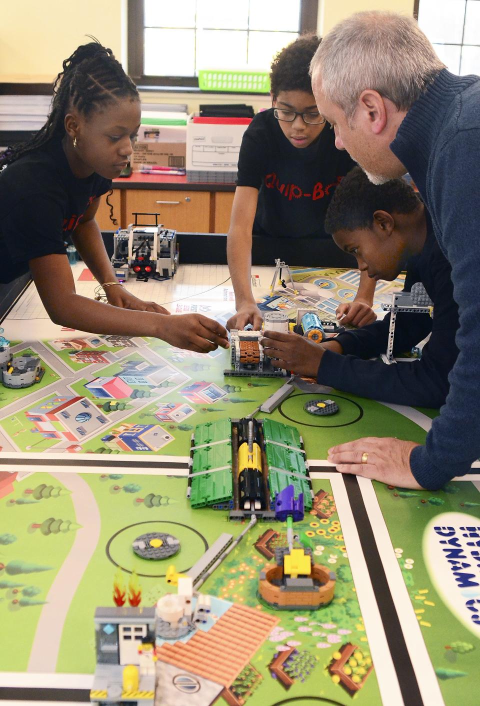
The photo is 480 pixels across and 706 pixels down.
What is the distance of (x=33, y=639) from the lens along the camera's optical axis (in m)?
0.81

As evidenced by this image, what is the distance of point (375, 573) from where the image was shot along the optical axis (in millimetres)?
947

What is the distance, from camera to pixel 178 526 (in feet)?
3.36

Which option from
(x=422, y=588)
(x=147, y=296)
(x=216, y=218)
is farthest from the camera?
(x=216, y=218)

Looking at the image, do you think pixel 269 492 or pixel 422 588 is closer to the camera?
pixel 422 588

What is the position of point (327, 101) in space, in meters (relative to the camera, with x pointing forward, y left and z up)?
(1.04, -0.13, 0.37)

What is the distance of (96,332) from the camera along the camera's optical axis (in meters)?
1.53

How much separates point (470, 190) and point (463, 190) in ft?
0.03

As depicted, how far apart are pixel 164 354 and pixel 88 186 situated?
43 cm

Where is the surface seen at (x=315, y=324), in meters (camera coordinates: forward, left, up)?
(1.72, -0.18, 0.07)

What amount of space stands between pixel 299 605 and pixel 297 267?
1510 millimetres

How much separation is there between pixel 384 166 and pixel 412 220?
0.45m

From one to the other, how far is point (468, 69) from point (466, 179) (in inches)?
147

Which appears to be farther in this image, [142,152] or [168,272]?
[142,152]

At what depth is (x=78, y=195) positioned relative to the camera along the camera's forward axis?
1622 mm

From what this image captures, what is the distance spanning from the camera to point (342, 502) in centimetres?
110

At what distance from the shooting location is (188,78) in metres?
4.12

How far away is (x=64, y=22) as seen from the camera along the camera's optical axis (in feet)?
12.5

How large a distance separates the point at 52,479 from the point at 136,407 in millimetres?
290

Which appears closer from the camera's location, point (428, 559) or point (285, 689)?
point (285, 689)

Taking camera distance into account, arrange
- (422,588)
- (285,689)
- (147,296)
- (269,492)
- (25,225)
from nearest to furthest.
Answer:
(285,689) → (422,588) → (269,492) → (25,225) → (147,296)

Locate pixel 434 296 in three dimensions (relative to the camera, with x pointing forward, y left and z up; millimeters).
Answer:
(1454, -401, 117)

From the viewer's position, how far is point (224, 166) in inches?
136
